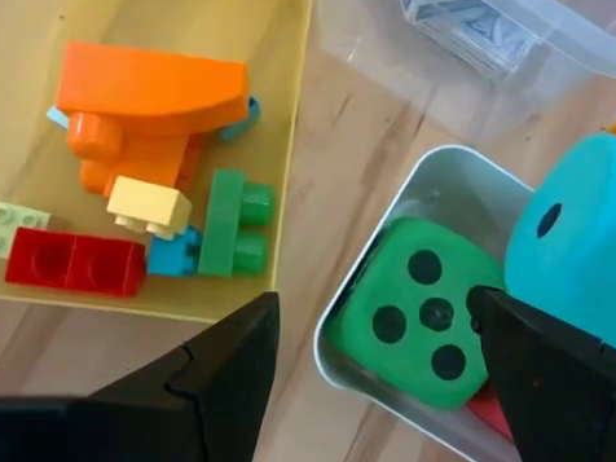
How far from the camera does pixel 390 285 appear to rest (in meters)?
0.20

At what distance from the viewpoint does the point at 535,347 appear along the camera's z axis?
0.246ft

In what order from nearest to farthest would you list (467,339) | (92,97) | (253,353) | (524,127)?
(253,353), (467,339), (92,97), (524,127)

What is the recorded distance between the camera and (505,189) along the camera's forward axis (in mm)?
225

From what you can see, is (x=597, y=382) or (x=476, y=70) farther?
(x=476, y=70)

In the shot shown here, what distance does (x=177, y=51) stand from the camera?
301 mm

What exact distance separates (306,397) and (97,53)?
0.23m

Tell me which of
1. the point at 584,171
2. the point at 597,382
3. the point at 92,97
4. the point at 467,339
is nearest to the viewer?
the point at 597,382

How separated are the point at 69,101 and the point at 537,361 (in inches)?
9.58

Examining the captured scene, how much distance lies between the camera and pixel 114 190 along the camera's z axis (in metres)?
0.22

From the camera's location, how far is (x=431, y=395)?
0.639ft

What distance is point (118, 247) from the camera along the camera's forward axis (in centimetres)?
23.9

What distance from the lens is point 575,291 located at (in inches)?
5.70

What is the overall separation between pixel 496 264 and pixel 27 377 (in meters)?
0.28

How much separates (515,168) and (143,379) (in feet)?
0.99

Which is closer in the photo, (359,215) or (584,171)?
(584,171)

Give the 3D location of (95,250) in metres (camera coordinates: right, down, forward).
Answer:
(-0.116, 0.011, 0.238)

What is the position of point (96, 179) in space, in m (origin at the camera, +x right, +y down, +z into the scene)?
(-0.124, -0.030, 0.256)

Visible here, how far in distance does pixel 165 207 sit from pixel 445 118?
0.20 metres

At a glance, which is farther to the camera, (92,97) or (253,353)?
(92,97)

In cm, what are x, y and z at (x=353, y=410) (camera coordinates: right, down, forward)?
(3.0, 11.6, 26.7)

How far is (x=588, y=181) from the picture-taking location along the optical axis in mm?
154
